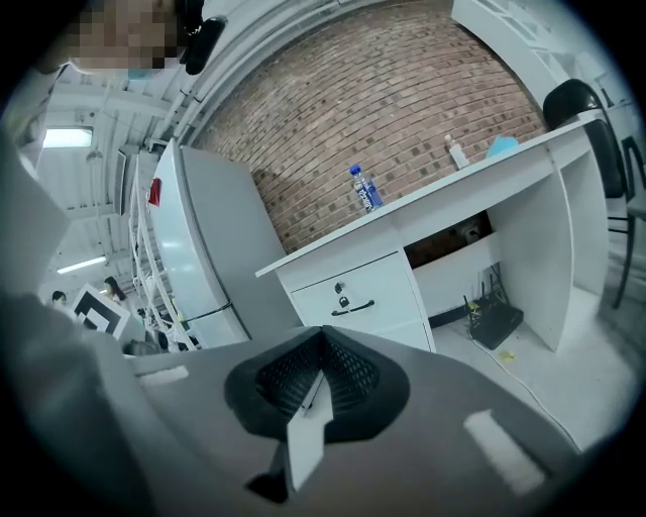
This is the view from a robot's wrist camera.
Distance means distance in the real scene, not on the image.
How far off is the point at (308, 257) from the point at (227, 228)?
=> 0.499 metres
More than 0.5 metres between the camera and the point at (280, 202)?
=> yes
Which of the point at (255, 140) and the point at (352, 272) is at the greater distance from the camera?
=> the point at (255, 140)
